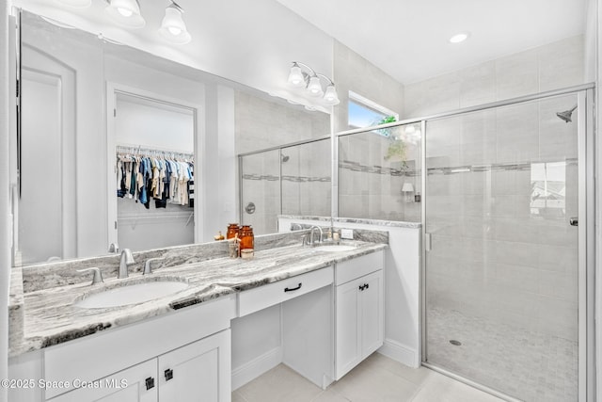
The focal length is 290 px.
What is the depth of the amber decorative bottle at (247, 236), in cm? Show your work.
Opposite edges: (245, 225), (247, 249)
Real size ≈ 14.9 cm
Size in the image = √((247 − 245)² + (249 − 225)²) = 24 px
Distance from the camera = focal length × real size ÷ size in the image = 290 × 14.9 ÷ 24 = 180.0 cm
